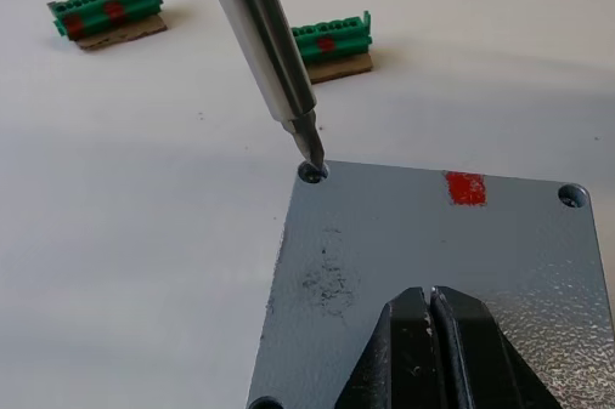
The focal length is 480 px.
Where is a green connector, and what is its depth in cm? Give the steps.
Pixel: (322, 41)
Opposite edges: (330, 22), (339, 57)
Span in pixels = √((339 − 330)² + (57 − 22)²) = 36 px
Actual span ≈ 1.5 cm
Distance from the camera = focal length × actual span ÷ span in pixels = 480 × 1.5 ÷ 36 = 20.0 cm
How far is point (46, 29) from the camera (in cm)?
22.7
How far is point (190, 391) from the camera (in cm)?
14.8
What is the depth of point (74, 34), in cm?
21.6
